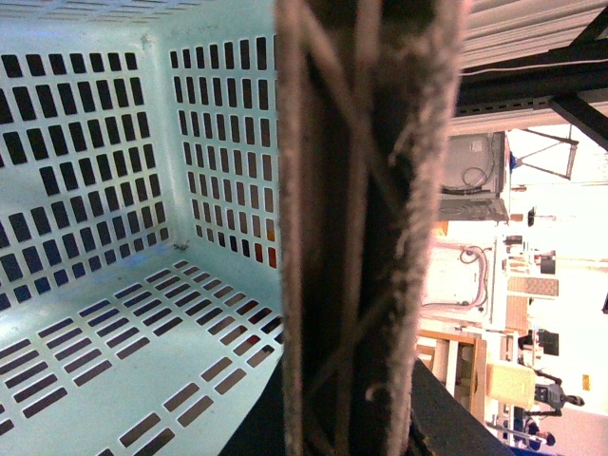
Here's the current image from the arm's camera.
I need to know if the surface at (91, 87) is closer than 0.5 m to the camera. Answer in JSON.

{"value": true}

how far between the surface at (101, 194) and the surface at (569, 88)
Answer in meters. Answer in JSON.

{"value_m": 0.767}

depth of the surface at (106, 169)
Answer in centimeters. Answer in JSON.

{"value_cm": 30.8}

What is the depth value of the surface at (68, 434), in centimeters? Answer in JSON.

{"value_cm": 23.3}

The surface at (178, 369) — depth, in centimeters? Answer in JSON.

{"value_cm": 27.1}

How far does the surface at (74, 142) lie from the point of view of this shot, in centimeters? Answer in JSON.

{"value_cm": 28.4}

